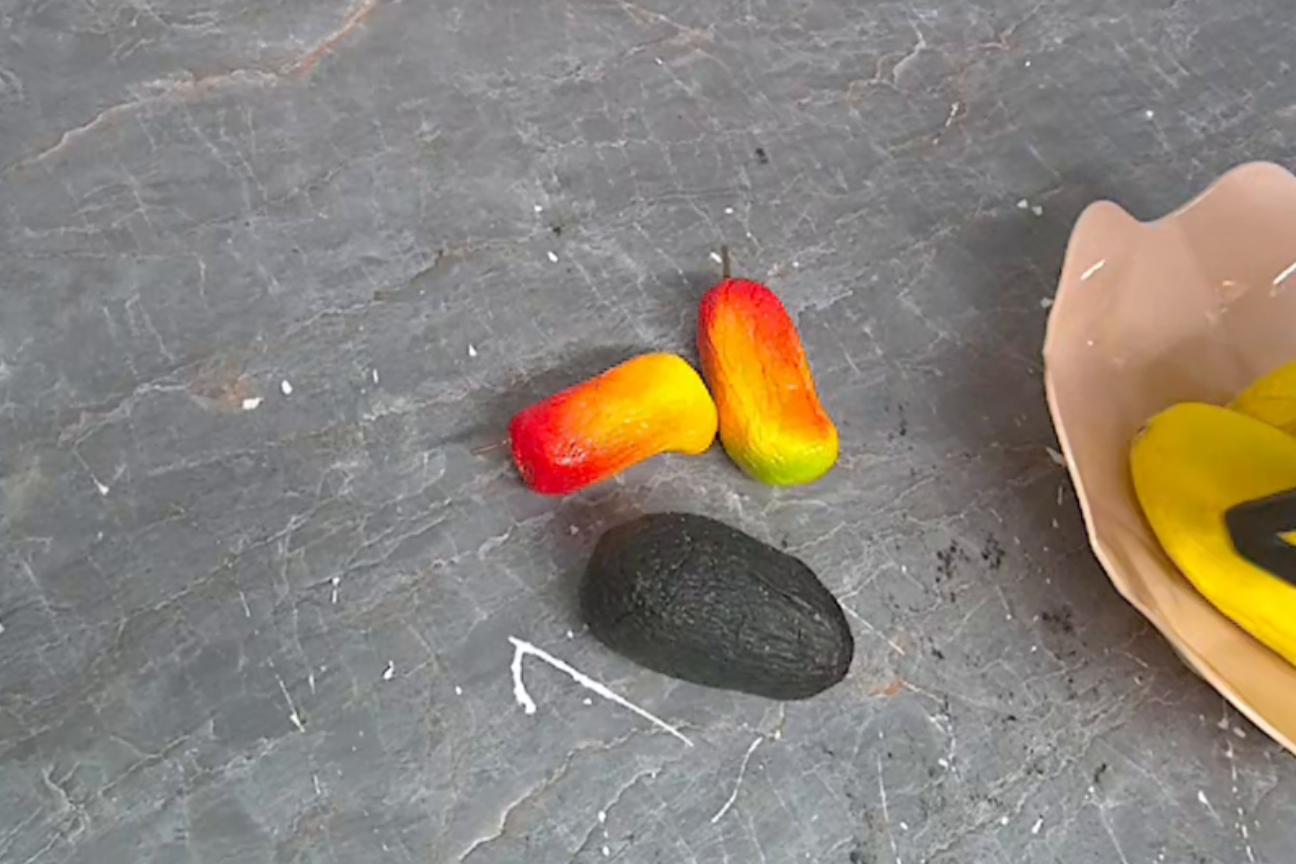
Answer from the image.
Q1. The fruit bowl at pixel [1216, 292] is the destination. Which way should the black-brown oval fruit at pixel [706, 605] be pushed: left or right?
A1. right

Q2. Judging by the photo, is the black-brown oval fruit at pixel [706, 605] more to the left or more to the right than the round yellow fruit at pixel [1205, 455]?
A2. left

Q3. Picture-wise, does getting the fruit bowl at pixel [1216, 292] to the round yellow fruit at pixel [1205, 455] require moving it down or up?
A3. down

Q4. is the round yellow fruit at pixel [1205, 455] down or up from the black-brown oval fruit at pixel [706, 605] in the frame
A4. up

